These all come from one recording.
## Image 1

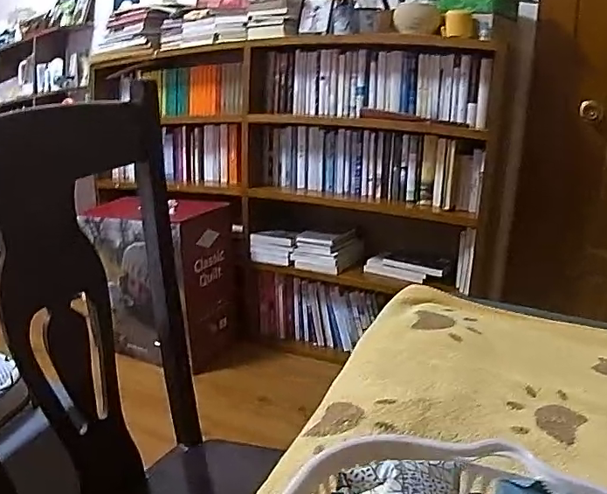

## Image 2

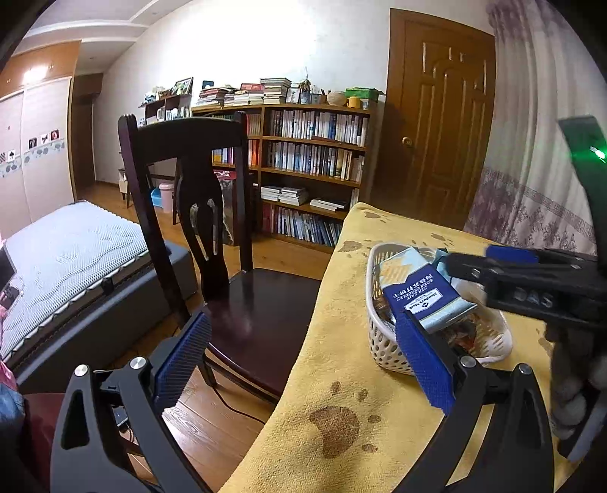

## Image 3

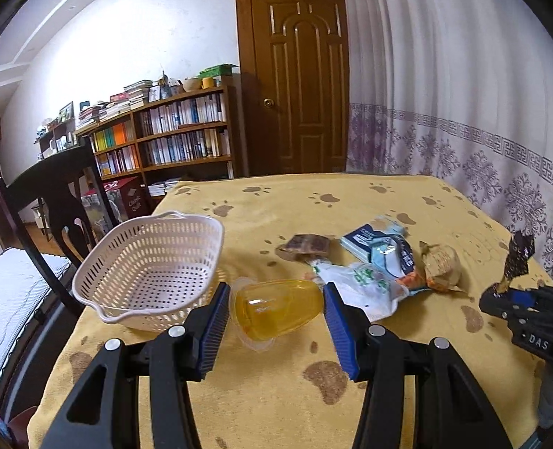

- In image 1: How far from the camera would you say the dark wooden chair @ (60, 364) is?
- 0.60 m
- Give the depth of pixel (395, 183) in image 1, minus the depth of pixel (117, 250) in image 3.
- 1.42 m
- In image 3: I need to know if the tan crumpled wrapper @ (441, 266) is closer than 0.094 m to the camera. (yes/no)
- No
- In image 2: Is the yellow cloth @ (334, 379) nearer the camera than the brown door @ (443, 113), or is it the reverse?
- The yellow cloth
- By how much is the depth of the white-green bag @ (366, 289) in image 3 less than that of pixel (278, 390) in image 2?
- 0.24 m
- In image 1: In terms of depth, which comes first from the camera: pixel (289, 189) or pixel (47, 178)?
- Pixel (47, 178)
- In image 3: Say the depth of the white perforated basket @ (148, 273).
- 0.28 m
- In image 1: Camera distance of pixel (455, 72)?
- 1.49 m
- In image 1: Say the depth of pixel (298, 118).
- 1.73 m
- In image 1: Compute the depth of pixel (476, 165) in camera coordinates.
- 1.50 m
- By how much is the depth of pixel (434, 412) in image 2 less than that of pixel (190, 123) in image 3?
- 1.33 m
